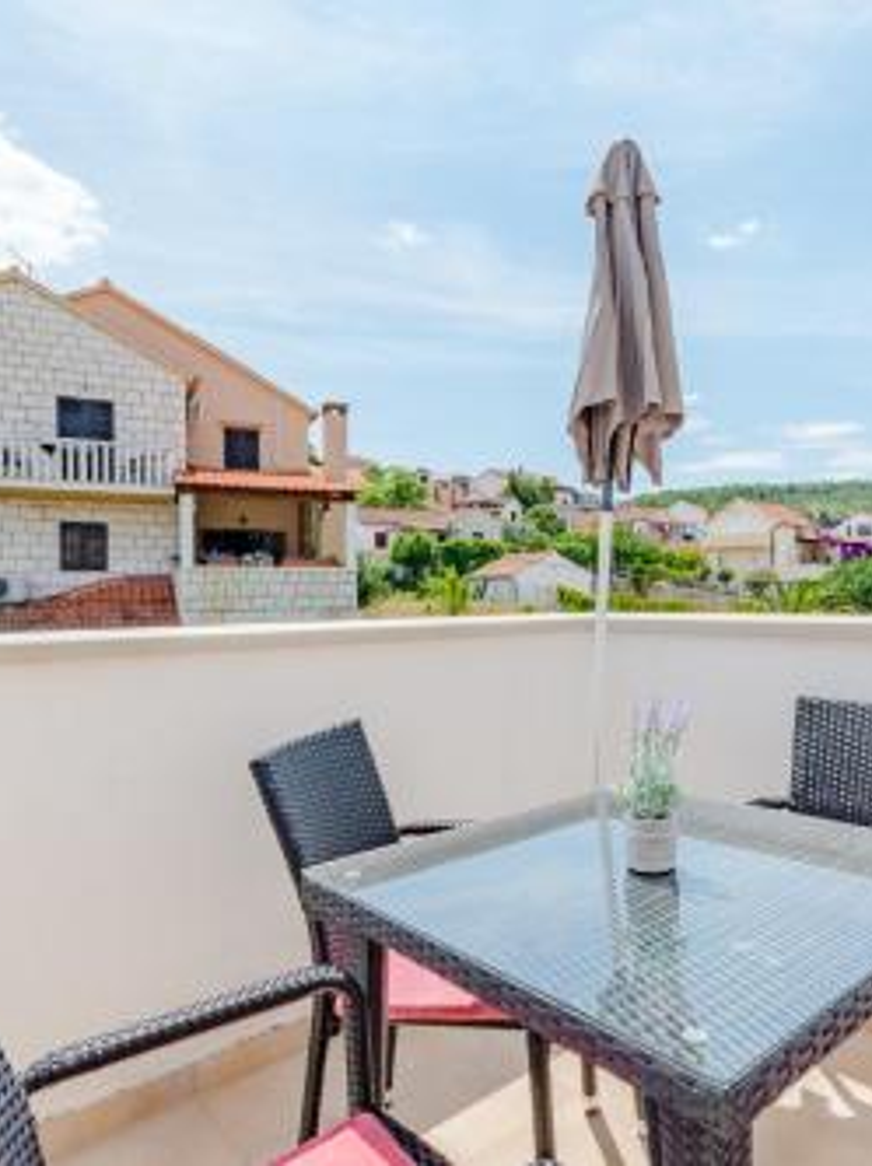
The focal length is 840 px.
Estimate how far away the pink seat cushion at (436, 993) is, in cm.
173.5
